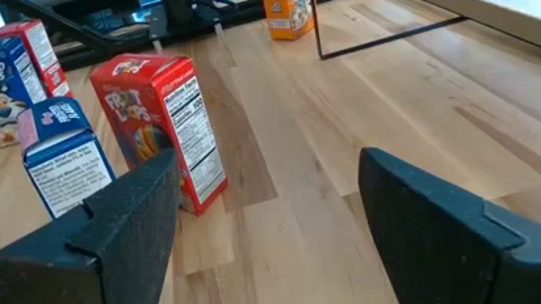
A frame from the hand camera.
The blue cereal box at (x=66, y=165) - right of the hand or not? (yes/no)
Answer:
no
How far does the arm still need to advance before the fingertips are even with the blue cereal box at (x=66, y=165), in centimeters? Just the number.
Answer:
11.0
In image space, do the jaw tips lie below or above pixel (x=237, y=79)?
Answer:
below
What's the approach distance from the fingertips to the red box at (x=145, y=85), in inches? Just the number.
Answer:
7.0
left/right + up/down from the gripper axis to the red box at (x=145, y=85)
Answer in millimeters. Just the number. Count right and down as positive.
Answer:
(-71, 42)
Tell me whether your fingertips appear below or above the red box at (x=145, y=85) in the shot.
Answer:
below
